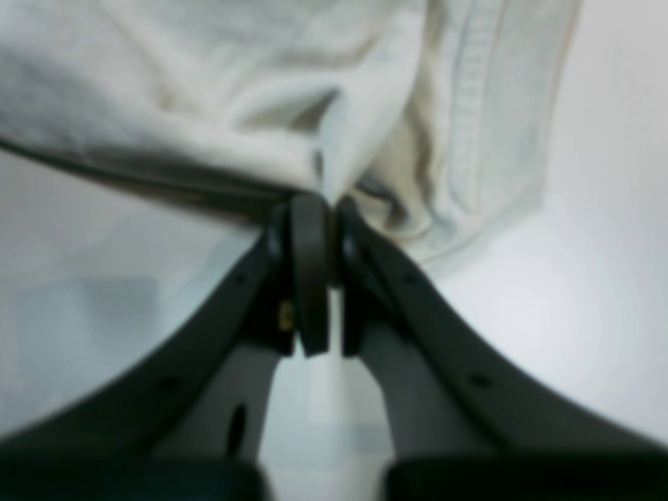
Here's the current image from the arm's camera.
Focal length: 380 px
the surface at [618, 355] distance to camera = 5.6 inches
the surface at [454, 334] z distance from camera = 2.7 inches
the surface at [618, 355] distance from the surface at [454, 334] = 4.5 inches
range to the surface at [628, 106] = 4.7 inches
viewer distance to the surface at [583, 242] = 5.2 inches
the surface at [617, 378] or the surface at [350, 149] in front = The surface at [350, 149]
camera depth of the surface at [69, 368] = 5.6 inches
Euclidean distance the surface at [583, 242] to the surface at [628, 106] = 1.8 inches
